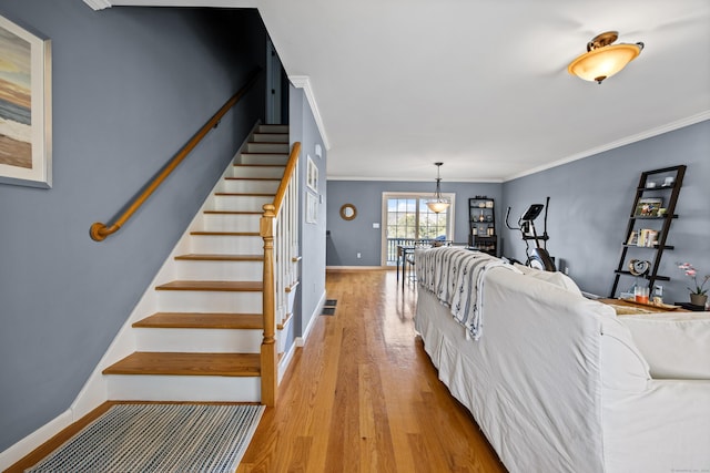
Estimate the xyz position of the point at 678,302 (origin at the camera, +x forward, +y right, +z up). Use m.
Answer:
(3.16, 3.54, -0.73)

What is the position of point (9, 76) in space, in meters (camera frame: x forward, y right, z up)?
(1.20, -1.44, 0.66)

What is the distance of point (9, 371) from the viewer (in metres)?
1.23

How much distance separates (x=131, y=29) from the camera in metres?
1.88

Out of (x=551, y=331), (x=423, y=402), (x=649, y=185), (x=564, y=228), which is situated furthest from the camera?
(x=564, y=228)

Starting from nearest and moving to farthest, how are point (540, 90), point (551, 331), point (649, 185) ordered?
point (551, 331), point (540, 90), point (649, 185)

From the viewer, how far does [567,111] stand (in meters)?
3.16

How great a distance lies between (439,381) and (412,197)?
5.96m

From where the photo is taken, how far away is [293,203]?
7.44ft

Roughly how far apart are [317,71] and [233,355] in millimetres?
2263

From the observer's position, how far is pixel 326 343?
8.74 ft

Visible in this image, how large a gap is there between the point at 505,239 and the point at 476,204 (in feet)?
3.77

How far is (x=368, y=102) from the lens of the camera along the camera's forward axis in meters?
2.97

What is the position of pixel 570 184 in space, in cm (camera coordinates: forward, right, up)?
(519, 388, 94)

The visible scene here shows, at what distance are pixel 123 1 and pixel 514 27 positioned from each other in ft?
7.66

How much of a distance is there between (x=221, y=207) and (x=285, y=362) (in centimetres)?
171

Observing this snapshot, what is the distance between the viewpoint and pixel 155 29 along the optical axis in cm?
213

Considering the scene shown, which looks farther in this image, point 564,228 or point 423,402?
point 564,228

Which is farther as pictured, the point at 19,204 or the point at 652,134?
the point at 652,134

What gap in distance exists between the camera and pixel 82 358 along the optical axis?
1.55 metres

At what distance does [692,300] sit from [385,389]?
334cm

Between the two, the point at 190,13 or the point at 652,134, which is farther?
the point at 652,134

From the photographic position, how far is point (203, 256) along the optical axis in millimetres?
2467
